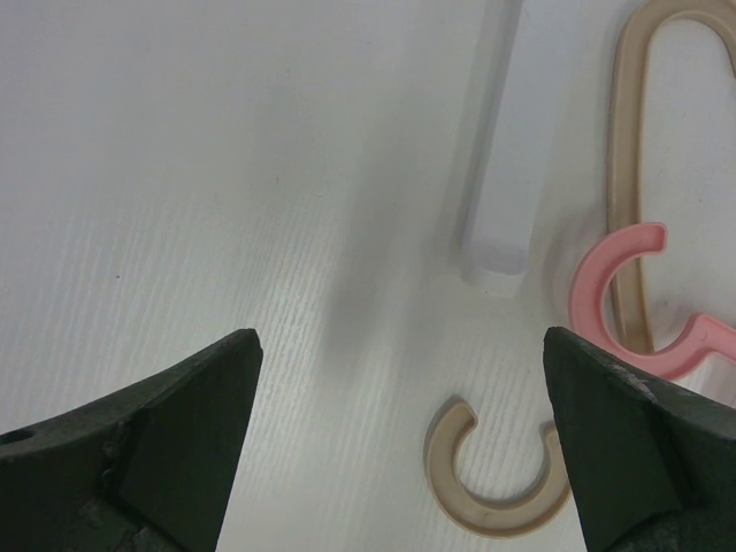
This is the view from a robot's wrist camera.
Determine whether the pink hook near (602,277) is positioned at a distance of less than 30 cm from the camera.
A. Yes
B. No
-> A.
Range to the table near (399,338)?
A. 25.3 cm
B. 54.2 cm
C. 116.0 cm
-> A.
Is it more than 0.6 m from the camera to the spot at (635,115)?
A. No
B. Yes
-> A.
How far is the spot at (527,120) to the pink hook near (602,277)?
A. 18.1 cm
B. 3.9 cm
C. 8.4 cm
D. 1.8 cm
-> C.
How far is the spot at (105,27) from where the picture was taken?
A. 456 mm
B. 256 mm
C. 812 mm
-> B.
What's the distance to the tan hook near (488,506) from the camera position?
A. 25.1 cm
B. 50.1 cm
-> A.
